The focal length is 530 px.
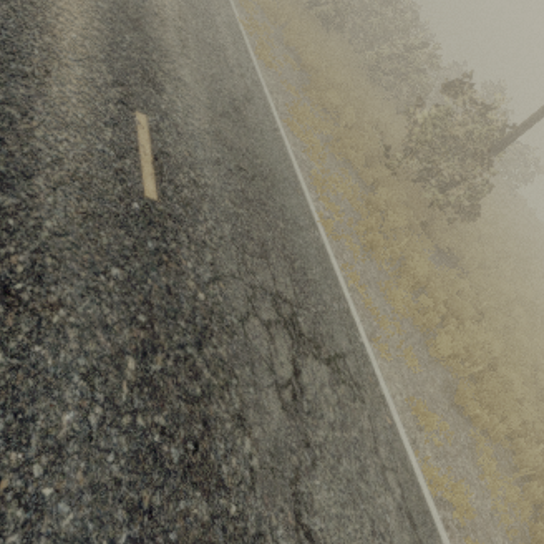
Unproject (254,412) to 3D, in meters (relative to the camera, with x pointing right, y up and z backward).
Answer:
(-0.15, -1.40, -5.65)

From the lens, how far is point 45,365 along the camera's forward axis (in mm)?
4487

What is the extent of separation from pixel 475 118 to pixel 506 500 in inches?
378

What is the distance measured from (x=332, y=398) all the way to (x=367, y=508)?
1.26 meters

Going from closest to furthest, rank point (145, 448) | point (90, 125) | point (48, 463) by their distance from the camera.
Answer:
point (48, 463)
point (145, 448)
point (90, 125)

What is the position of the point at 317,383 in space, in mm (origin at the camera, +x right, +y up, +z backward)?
(584, -1335, -6660)

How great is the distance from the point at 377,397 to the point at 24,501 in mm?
4759

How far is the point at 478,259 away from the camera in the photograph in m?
15.2

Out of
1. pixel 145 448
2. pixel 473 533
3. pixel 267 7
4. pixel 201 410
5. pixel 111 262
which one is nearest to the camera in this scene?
pixel 145 448

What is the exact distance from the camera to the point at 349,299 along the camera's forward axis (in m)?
8.66

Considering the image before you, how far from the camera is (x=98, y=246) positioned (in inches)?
220

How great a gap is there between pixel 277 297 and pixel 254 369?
139 cm

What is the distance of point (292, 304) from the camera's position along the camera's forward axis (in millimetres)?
7344

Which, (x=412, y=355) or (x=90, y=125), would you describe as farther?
(x=412, y=355)

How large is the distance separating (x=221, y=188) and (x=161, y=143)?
1060 mm

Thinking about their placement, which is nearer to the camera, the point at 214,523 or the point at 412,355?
the point at 214,523

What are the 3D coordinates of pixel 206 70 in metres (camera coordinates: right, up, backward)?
(-1.27, 4.01, -10.25)

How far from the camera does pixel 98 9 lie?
28.7 ft

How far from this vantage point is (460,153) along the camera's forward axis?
1497 cm

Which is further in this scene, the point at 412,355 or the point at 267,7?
the point at 267,7

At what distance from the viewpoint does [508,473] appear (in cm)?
899

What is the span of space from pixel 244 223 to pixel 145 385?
11.0ft

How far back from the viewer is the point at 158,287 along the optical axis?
5790 mm
